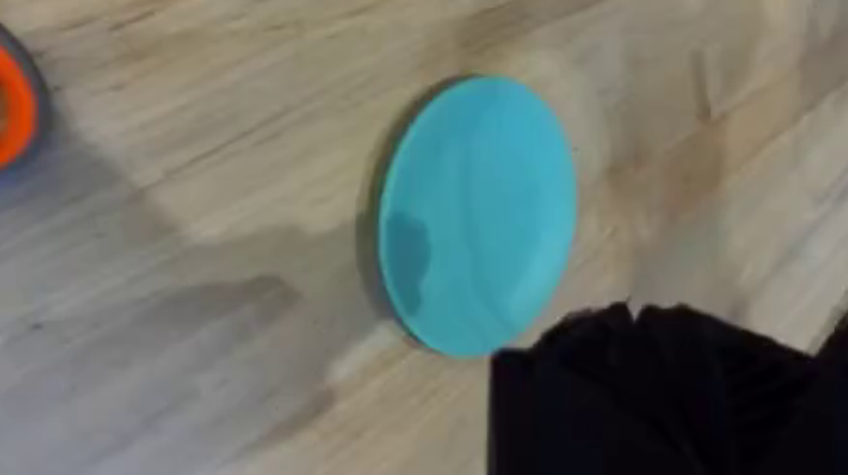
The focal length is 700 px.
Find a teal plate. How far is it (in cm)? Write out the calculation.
Location: (476, 221)
Endpoints: (477, 78), (477, 354)
Apparent size = 354 - 78 = 276 px
True size ≈ 11.3 cm
Distance = focal length × true size / apparent size = 700 × 11.3 / 276 = 28.7 cm
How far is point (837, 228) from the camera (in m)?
0.637
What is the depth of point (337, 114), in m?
0.238
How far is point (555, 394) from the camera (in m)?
0.147
